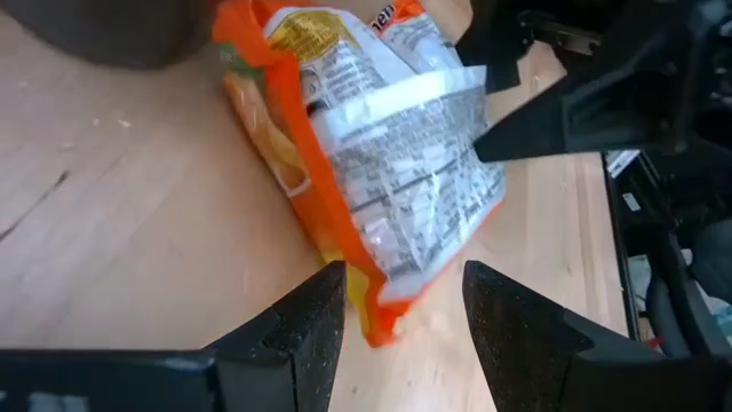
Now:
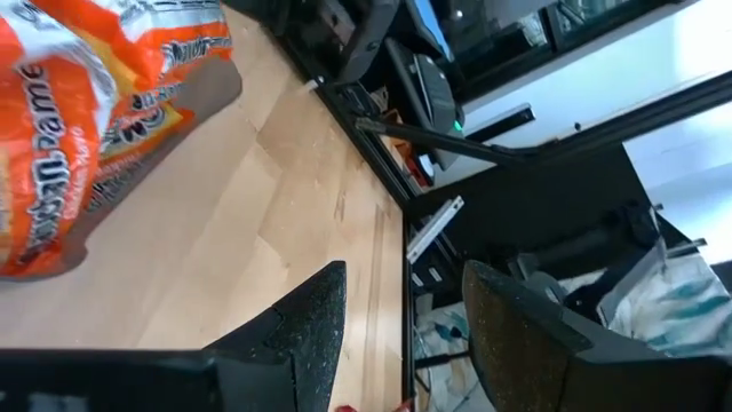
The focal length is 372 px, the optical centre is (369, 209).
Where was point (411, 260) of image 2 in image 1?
[613, 173]
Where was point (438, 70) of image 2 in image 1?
out of view
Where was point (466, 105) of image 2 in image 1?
hidden
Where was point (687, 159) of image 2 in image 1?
out of view
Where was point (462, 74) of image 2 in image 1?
out of view
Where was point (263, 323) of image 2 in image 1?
on the gripper
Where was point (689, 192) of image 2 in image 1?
out of view
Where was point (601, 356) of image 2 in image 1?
on the gripper
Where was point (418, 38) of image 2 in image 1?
out of view
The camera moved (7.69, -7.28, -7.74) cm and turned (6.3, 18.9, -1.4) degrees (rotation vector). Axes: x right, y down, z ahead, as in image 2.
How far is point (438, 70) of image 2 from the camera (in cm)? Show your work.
Match in image 1: out of view, so can't triangulate
Depth ≈ 114.5 cm
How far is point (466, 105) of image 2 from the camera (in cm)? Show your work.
Match in image 1: hidden, so can't triangulate
Depth ≈ 344.7 cm
